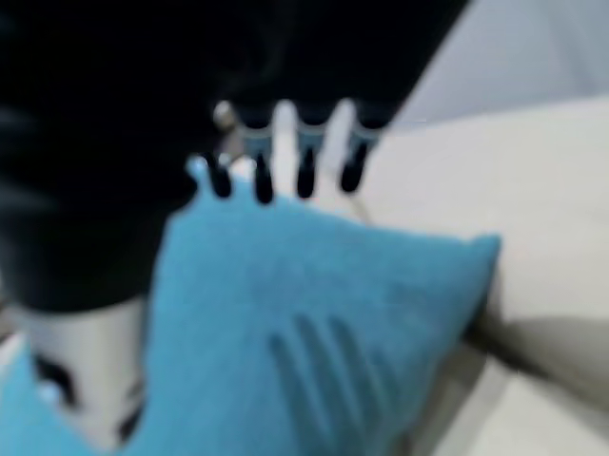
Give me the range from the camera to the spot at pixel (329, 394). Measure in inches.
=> That's 7.0 inches.
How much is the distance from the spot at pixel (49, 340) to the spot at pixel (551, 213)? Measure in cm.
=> My estimate is 37.8 centimeters.
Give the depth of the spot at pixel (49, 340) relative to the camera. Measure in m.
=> Looks like 0.065 meters.
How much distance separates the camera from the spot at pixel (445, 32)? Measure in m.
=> About 0.067 meters from the camera.
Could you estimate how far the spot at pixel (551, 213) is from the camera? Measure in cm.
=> 28.7 centimeters.
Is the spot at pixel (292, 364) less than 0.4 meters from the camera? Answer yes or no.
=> Yes.
